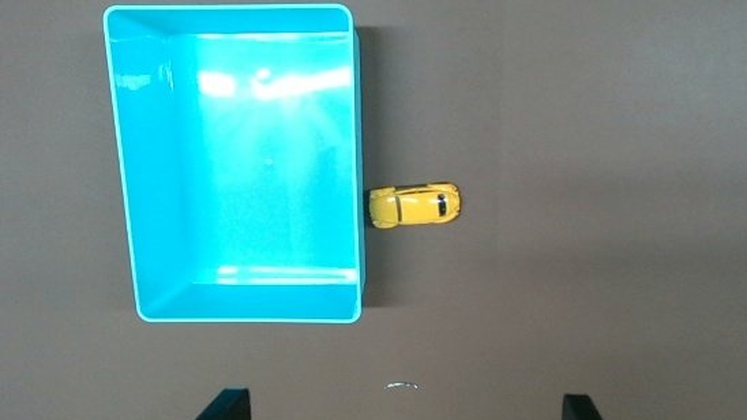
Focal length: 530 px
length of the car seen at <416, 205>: 11.0 cm.
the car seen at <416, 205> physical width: 4.5 cm.
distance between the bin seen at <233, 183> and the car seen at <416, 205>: 22.4 cm.
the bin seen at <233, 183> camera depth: 63.3 cm.
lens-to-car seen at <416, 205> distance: 60.6 cm.
